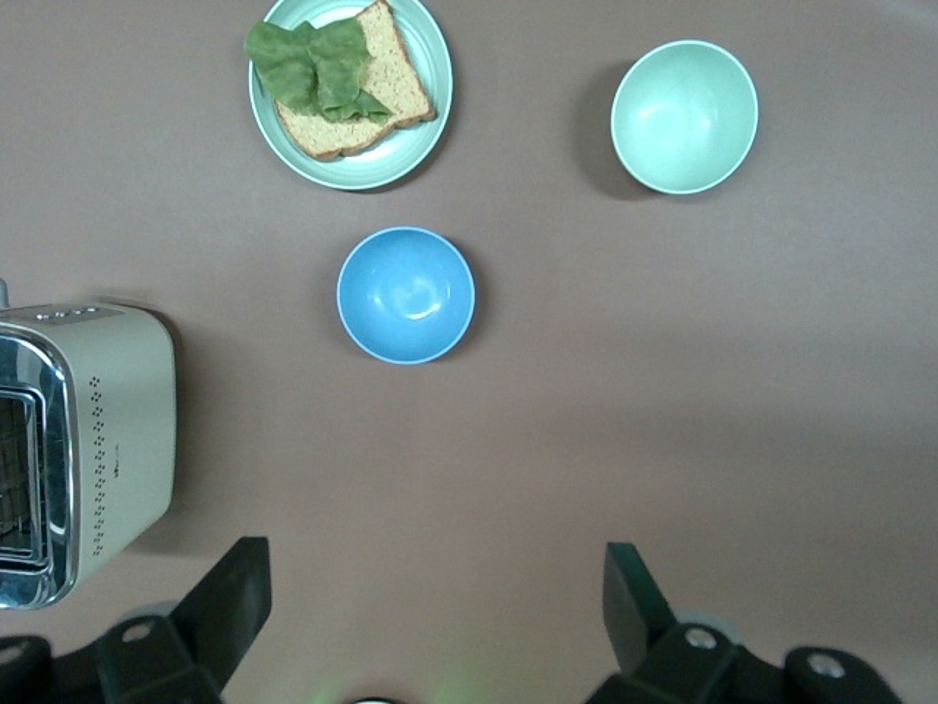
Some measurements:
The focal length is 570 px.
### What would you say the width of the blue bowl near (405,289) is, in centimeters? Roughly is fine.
14 centimeters

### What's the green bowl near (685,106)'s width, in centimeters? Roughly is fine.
13 centimeters

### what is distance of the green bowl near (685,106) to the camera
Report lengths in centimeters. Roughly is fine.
56 centimeters

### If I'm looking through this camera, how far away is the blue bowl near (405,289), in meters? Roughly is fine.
0.59 meters

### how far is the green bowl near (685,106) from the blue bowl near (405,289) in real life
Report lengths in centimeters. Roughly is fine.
33 centimeters

